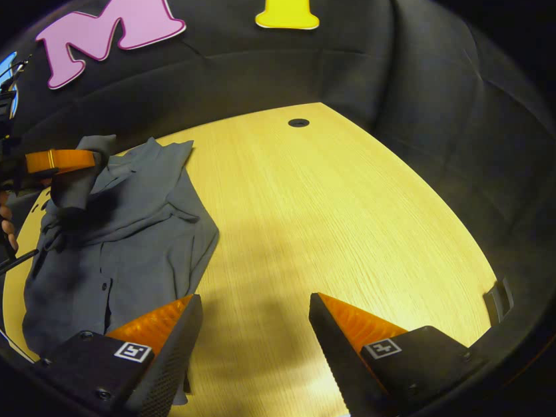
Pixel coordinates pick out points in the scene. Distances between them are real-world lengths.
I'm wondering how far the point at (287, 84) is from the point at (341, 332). 619 millimeters
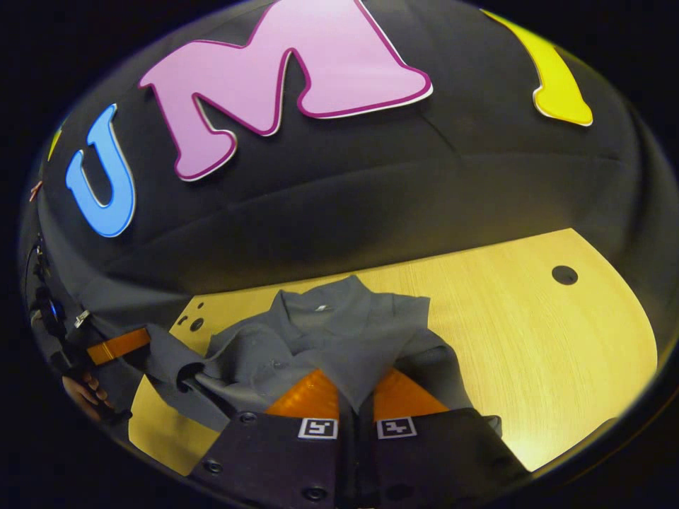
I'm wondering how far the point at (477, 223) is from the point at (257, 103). 386 millimeters
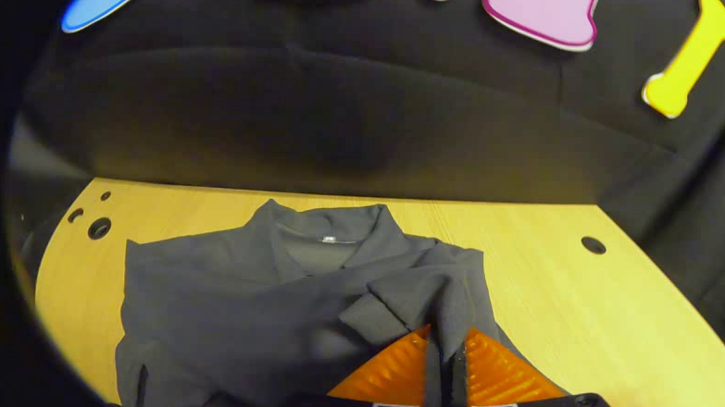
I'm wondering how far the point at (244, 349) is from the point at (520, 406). 264 millimeters
